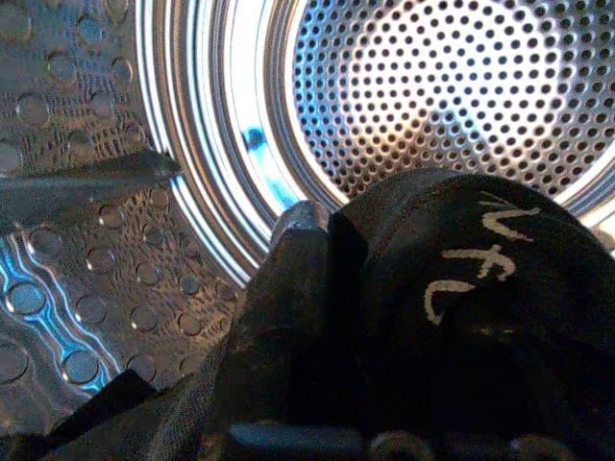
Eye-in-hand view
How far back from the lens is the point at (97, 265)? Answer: 30.4 cm
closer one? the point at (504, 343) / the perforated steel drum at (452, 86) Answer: the point at (504, 343)
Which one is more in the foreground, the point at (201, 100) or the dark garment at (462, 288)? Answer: the dark garment at (462, 288)
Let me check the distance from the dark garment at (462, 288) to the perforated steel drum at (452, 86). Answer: 37.4 cm
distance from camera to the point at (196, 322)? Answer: 34.5 cm
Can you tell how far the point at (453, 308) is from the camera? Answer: 6.9 cm
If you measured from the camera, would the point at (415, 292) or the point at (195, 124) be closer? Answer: the point at (415, 292)
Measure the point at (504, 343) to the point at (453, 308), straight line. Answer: 1.0 cm
